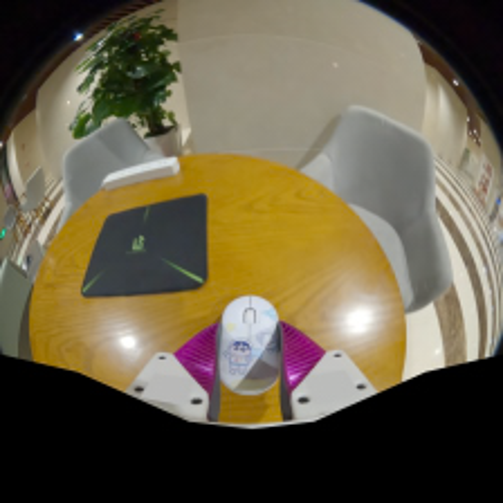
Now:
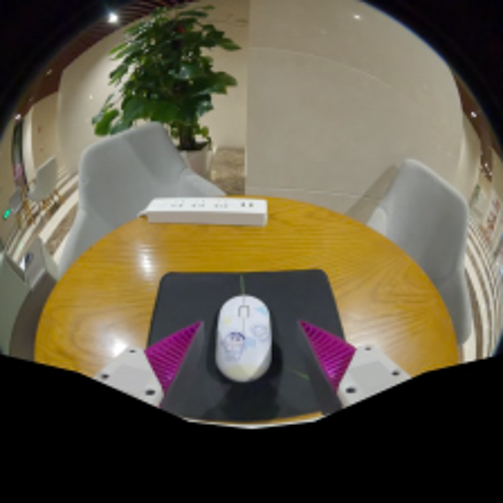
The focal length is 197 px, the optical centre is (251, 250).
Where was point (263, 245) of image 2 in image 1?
[169, 187]
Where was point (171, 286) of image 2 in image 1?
[110, 222]
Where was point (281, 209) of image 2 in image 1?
[193, 162]
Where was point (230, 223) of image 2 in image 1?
[153, 178]
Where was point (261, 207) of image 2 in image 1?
[172, 163]
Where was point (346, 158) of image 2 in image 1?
[284, 115]
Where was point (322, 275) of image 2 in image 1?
[203, 197]
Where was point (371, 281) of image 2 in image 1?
[249, 198]
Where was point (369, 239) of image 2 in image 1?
[264, 169]
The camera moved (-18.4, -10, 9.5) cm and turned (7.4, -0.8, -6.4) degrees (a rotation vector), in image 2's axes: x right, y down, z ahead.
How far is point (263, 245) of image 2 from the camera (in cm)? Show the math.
Same point in image 1: (169, 187)
Lens distortion: too large to triangulate
Depth by eye ≈ 32.4 cm
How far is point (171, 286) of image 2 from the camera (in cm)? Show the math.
Same point in image 1: (110, 222)
Lens distortion: too large to triangulate
Depth by eye ≈ 26.1 cm
